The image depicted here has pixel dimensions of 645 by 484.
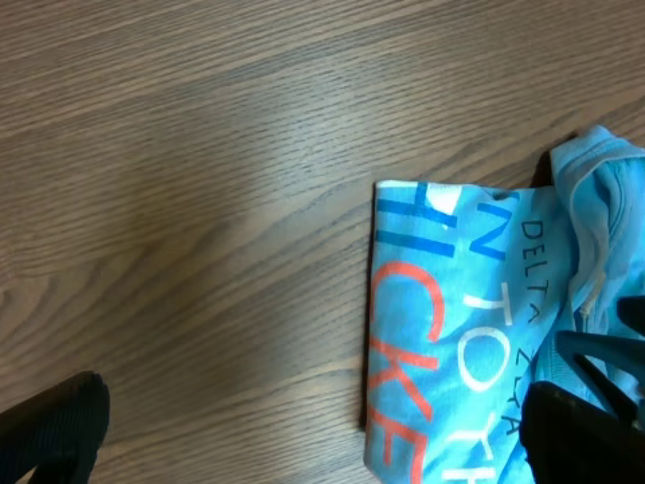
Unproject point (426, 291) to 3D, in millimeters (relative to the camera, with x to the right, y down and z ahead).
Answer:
(64, 30, 268)

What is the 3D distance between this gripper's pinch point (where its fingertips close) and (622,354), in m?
0.178

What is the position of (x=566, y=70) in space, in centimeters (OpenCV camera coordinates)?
(17.3, -12.2, 30.9)

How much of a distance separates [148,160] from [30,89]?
0.081 metres

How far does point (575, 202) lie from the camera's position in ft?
0.925

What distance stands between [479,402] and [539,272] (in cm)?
9.1

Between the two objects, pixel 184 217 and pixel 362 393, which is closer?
pixel 184 217

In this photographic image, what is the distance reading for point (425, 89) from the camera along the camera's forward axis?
0.977 feet

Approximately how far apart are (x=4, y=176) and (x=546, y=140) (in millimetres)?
364

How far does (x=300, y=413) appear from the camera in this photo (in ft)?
1.034

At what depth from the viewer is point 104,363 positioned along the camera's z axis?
292mm

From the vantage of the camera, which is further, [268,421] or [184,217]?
[268,421]

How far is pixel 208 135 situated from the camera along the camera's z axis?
11.13 inches

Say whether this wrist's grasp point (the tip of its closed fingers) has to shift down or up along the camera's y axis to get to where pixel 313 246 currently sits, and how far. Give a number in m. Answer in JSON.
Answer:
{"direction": "up", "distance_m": 0.031}

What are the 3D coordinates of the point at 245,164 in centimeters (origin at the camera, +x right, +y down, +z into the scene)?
(-5.1, -5.1, 28.8)

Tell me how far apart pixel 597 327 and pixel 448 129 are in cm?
16.8

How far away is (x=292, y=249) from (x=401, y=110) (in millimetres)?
120

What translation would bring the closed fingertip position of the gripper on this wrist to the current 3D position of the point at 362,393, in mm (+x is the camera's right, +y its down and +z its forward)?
(31, 77, 225)

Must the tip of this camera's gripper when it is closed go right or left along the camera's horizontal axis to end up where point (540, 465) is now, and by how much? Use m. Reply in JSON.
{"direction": "right", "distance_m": 0.046}

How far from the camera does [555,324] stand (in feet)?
0.930

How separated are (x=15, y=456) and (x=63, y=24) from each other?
28.0 cm

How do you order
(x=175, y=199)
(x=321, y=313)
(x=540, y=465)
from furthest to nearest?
1. (x=321, y=313)
2. (x=175, y=199)
3. (x=540, y=465)

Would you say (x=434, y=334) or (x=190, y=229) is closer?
(x=434, y=334)

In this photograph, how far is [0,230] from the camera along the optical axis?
27.3 centimetres

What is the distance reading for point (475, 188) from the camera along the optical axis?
0.289 m

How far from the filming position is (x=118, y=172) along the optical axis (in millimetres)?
278

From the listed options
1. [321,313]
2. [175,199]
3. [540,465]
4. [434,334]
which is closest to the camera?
[540,465]
